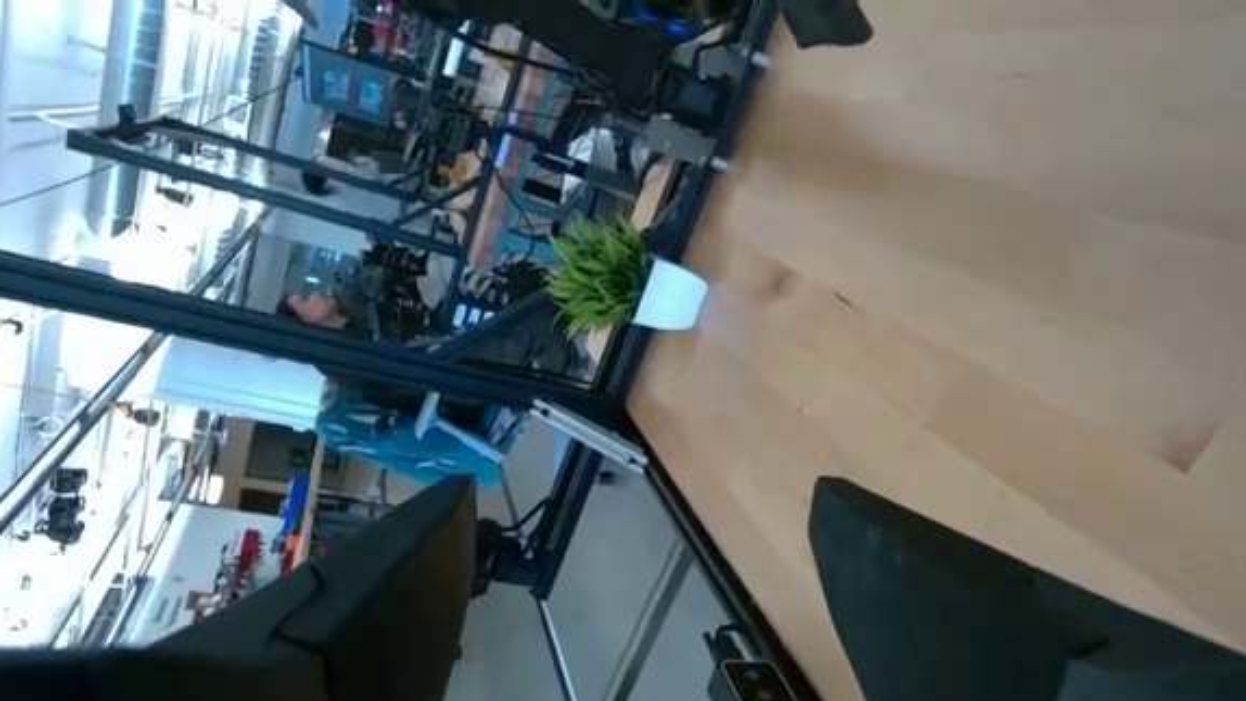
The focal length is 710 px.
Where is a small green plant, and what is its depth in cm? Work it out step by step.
Position in the image: (595, 285)
Edge pixels: (596, 327), (601, 223)
Size in the image = √((601 − 596)² + (327 − 223)²) = 104 px
True size ≈ 10.2 cm
Depth = focal length × true size / size in the image = 710 × 10.2 / 104 = 69.6 cm
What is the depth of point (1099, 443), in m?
0.33
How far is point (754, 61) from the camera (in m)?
0.70
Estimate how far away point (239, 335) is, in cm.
71.2
